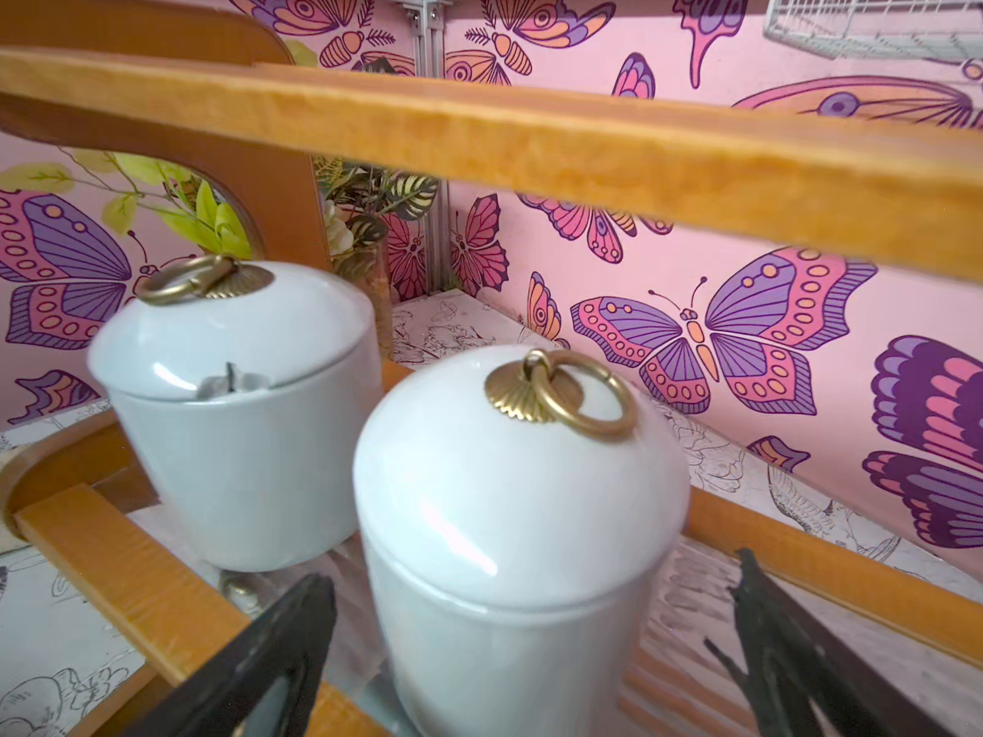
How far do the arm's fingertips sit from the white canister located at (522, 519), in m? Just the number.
0.032
